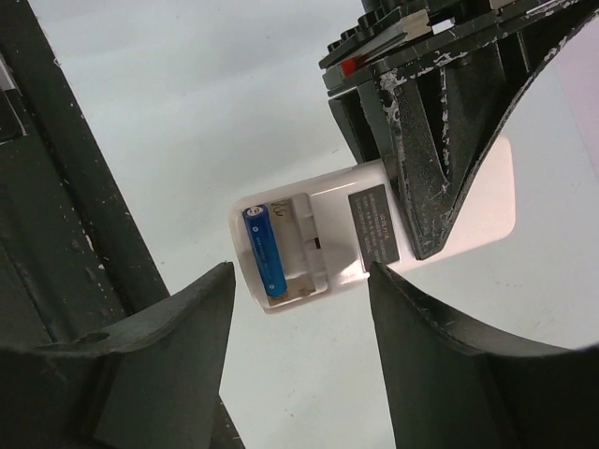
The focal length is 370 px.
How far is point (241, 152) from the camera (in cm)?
39.6
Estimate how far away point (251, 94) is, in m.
0.41
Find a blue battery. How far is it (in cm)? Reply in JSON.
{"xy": [260, 233], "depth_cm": 16.1}
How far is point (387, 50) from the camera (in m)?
0.13
